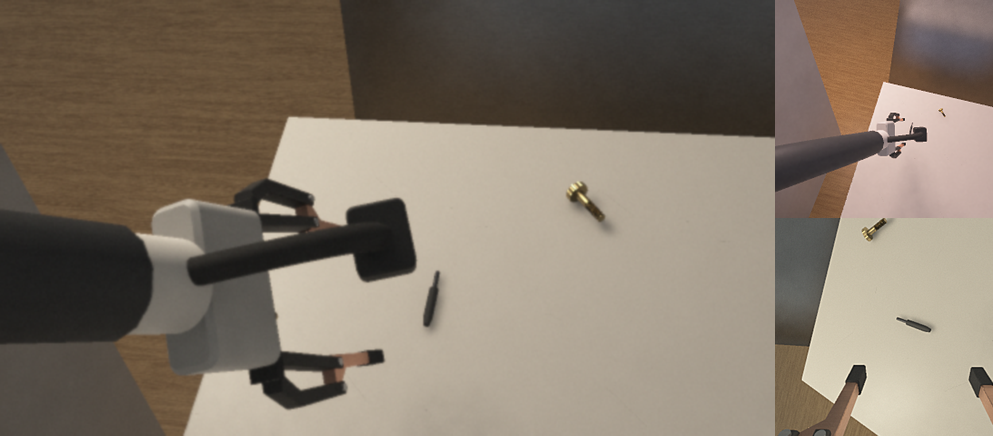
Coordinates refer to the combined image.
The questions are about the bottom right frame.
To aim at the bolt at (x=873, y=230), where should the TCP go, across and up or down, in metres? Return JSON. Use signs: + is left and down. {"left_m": 0.061, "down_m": -0.109}
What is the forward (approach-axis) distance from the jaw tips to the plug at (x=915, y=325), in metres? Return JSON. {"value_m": 0.110}
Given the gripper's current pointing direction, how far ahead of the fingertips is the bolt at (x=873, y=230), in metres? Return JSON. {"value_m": 0.210}
